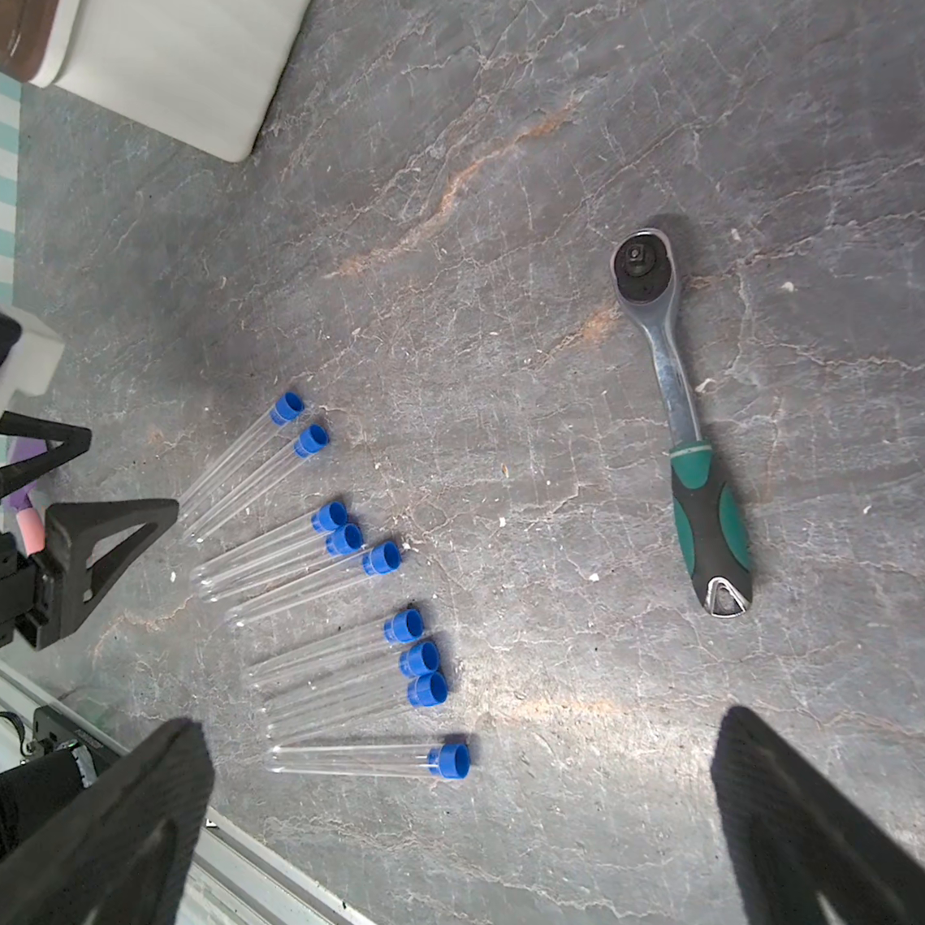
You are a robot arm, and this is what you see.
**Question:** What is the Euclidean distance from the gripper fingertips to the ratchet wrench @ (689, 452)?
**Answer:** About 0.17 meters

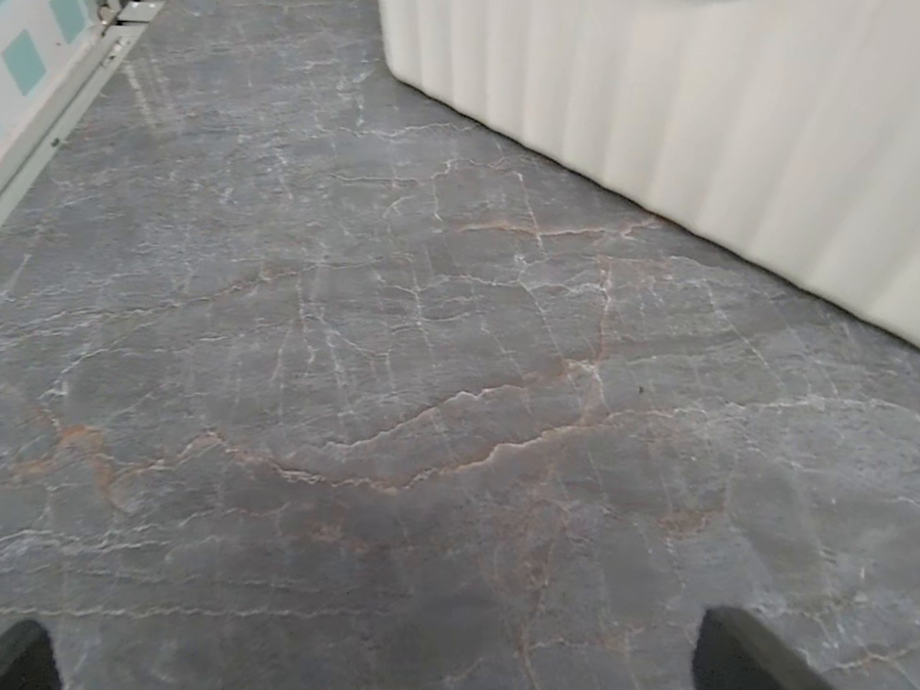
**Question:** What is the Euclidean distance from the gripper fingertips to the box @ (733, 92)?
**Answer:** About 0.19 meters

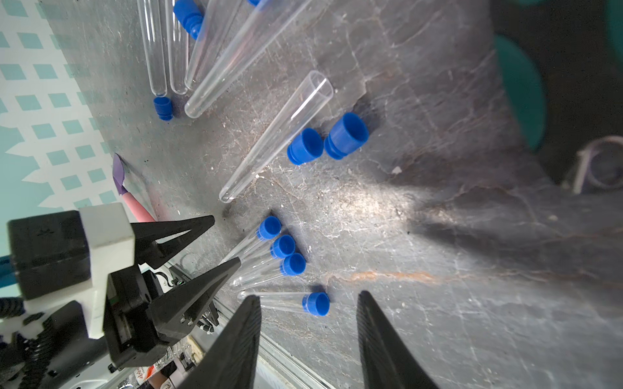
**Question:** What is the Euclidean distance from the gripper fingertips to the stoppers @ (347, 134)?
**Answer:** About 0.08 meters

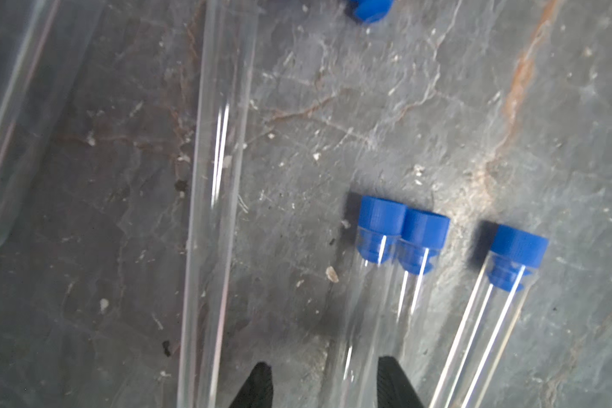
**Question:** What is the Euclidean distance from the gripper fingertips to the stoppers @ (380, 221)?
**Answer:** About 0.05 meters

